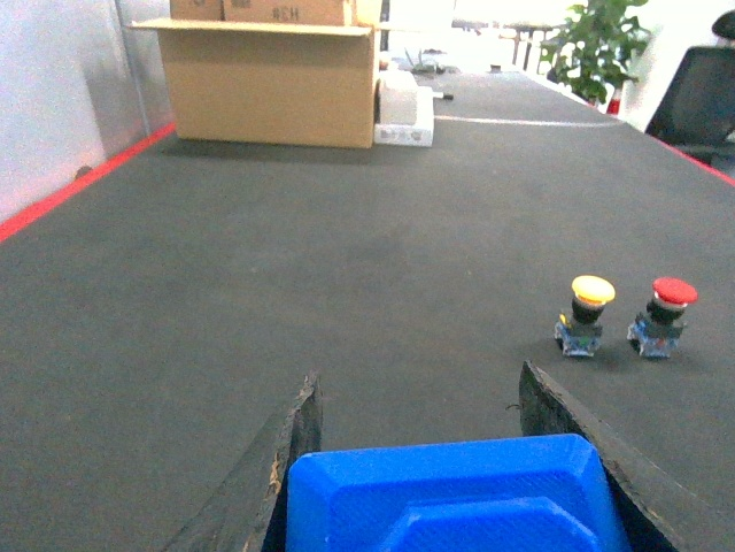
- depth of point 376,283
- 59.4 cm
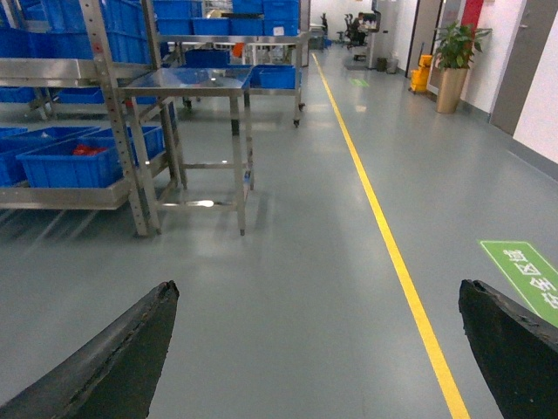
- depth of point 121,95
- 153.9 cm
